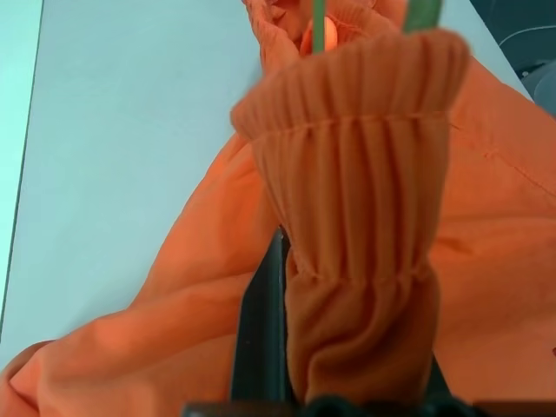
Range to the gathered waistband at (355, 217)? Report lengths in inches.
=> Roughly 2.8 inches from the viewpoint.
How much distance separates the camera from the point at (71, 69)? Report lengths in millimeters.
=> The point at (71, 69) sits about 310 millimeters away.
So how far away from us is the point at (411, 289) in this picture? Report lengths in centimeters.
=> Around 6.9 centimeters.
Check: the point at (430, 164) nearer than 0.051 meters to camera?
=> No
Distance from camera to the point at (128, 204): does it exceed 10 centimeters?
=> Yes
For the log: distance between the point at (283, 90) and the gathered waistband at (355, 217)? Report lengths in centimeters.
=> It comes to 3.2 centimeters.
